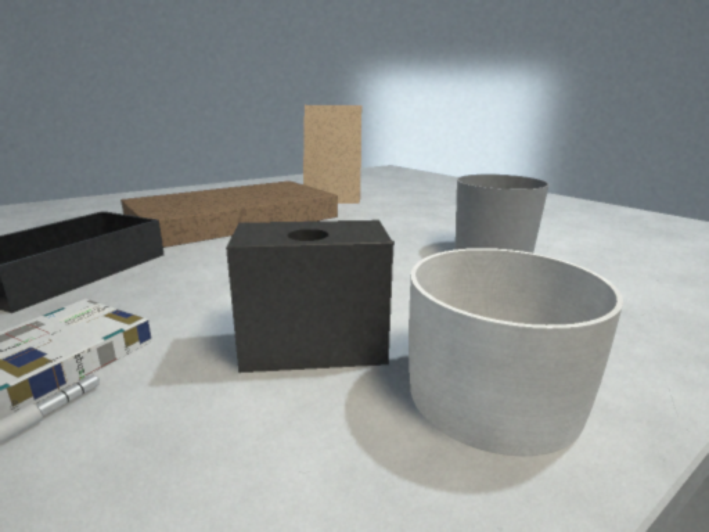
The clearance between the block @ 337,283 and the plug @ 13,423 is 0.07 m.
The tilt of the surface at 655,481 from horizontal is 0 deg.
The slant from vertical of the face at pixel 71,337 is 90 deg.
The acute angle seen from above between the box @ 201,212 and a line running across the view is 36 deg.
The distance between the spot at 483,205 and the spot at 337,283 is 0.20 m.
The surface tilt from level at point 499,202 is 87 deg.
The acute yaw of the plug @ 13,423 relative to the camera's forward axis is 28 deg.
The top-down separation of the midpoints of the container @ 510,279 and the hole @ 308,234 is 0.11 m.
